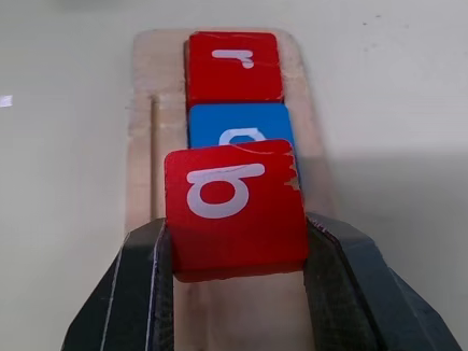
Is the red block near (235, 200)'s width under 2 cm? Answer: no
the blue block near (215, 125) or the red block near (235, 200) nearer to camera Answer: the red block
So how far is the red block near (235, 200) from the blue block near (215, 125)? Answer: 4.0 cm
